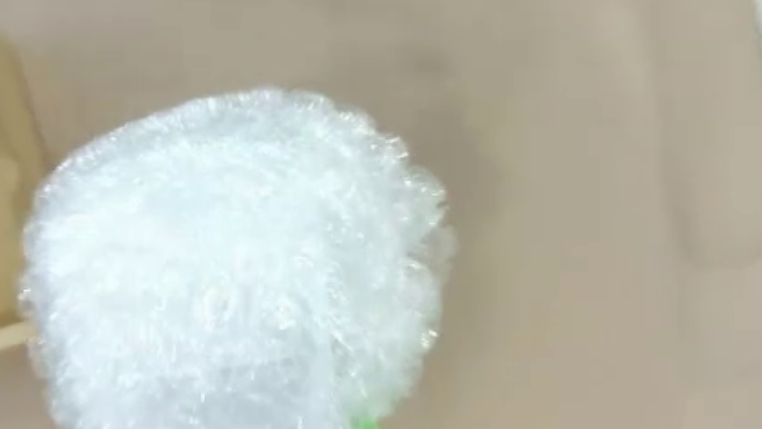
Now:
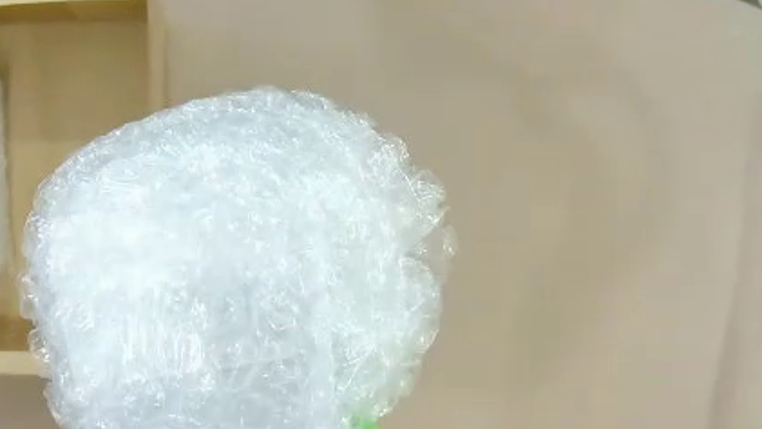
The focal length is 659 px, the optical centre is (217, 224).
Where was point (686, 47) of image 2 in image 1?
out of view
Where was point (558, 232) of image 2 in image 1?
[410, 101]
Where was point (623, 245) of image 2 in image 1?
[489, 91]
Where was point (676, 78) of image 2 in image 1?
out of view
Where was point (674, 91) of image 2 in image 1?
out of view
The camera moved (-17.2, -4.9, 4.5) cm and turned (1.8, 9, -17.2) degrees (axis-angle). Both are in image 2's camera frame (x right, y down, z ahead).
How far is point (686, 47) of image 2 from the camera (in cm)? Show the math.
Match in image 1: out of view, so can't triangulate
Depth by eye ≈ 45.0 cm
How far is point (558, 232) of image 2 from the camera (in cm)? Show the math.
Match in image 1: (410, 101)
Lens distortion: too large to triangulate
Depth by eye ≈ 46.1 cm
